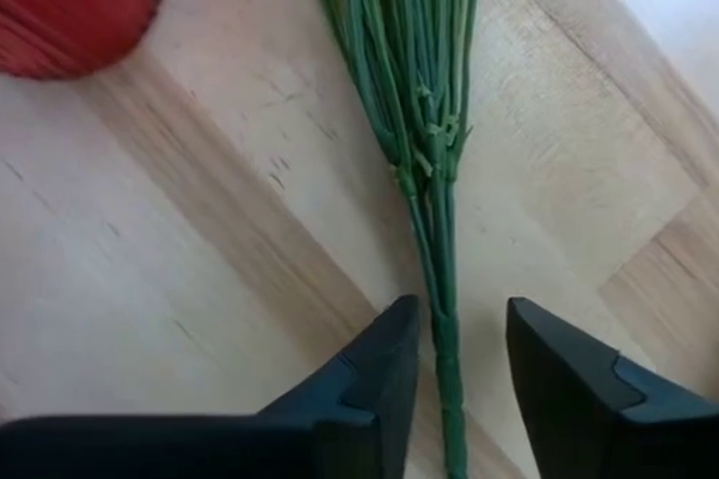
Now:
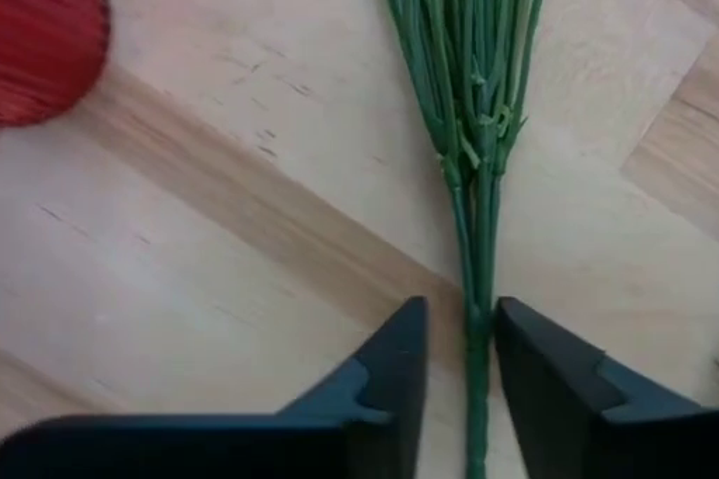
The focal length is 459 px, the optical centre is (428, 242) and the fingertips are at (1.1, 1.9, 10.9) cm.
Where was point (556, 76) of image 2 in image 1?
[553, 190]
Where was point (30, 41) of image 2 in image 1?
out of view
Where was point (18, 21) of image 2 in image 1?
out of view
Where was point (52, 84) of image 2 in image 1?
[73, 47]
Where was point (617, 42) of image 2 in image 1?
[617, 179]
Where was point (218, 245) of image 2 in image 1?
[197, 259]
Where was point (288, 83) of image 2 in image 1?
[317, 122]
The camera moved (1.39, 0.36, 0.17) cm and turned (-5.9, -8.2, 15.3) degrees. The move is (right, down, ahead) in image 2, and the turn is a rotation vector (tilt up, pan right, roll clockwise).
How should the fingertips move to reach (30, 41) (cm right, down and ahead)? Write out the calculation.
Same point in image 1: out of view, so can't triangulate
Estimated depth ≈ 9.3 cm
Right of the camera ≈ -8.2 cm
Down from the camera ≈ -4.1 cm
From the fingertips = (right, down, depth) − fingertips = (-8.2, -4.1, 9.3) − (1.1, 1.9, 10.9) = (-9.3, -6.0, -1.6) cm
Would closing now pinch that exact spot? no
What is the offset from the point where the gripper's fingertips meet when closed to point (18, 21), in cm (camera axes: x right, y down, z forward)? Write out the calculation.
Same point in image 1: out of view, so can't triangulate
Estimated depth ≈ 9.1 cm
Right of the camera = (x − centre x) × depth / focal length = (18 − 428) × 9.1 / 459 = -8.1 cm
Down from the camera = (y − centre y) × depth / focal length = (21 − 242) × 9.1 / 459 = -4.4 cm
From the fingertips = (right, down, depth) − fingertips = (-8.1, -4.4, 9.1) − (1.1, 1.9, 10.9) = (-9.2, -6.3, -1.8) cm
Would closing now pinch that exact spot? no
